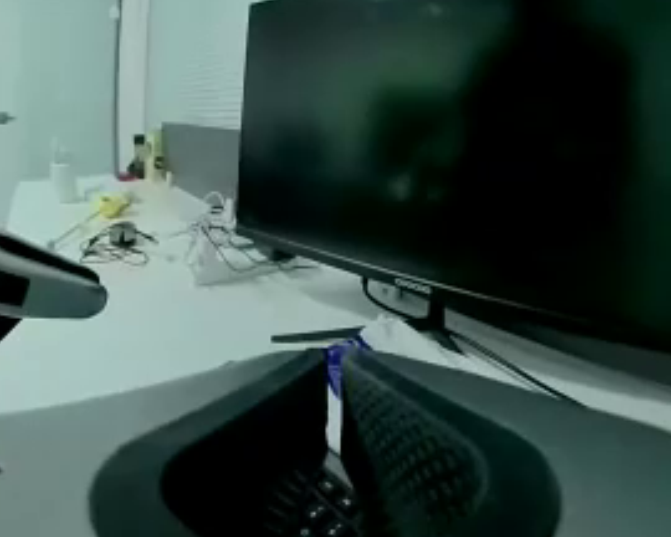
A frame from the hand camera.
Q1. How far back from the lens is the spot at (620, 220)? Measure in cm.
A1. 28.8 cm

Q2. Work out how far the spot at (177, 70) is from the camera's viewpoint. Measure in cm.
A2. 130.8 cm

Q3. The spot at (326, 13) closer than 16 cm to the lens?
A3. No

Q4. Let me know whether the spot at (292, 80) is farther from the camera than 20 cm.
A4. Yes

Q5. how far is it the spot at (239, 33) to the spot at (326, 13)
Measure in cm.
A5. 69.1 cm

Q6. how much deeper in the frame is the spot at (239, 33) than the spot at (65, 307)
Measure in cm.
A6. 70.6 cm

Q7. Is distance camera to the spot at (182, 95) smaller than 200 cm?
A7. Yes

